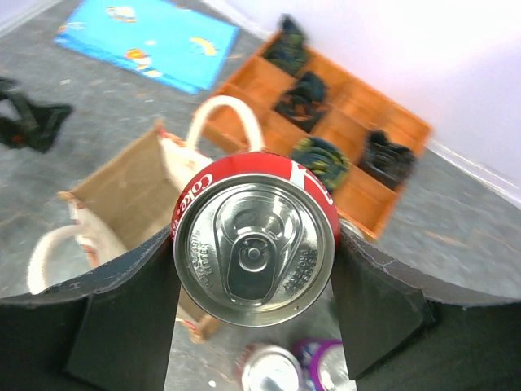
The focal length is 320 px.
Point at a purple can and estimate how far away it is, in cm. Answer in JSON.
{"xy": [321, 358], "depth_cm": 34.0}
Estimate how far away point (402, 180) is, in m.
0.50
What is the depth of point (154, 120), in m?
0.54
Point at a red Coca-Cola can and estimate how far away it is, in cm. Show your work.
Location: (256, 224)
Endpoints: (230, 321), (276, 155)
Apparent span = sqrt((276 - 230)**2 + (321 - 155)**2) = 172 px
Physical span ~ 6.1 cm
Depth = focal length * physical span / apparent span = 320 * 6.1 / 172 = 11.3 cm
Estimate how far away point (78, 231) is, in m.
0.30
